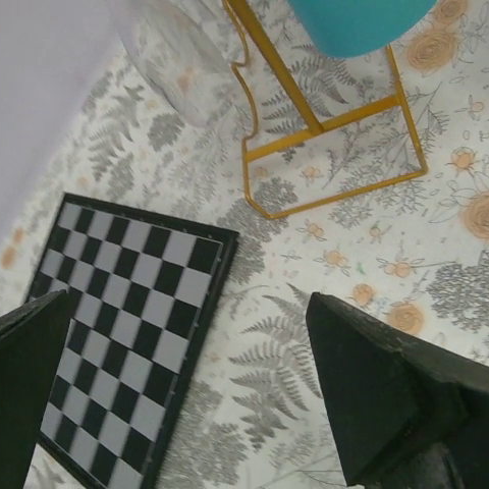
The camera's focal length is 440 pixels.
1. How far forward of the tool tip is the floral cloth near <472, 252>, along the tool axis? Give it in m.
0.136 metres
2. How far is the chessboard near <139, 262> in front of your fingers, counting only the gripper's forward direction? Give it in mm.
240 millimetres
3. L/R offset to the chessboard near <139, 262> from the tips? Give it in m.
Left 0.059 metres
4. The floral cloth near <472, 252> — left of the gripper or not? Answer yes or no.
No
